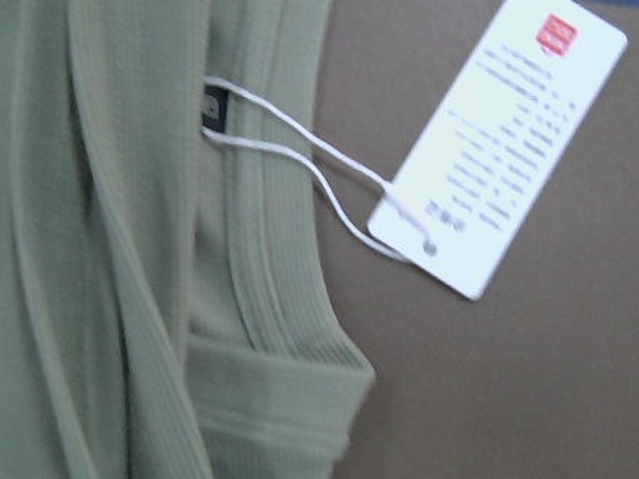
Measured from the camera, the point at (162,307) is 7.7 inches away.
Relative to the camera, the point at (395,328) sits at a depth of 8.1 inches.
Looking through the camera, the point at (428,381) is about 8.0 inches away.
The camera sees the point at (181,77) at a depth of 8.2 inches.
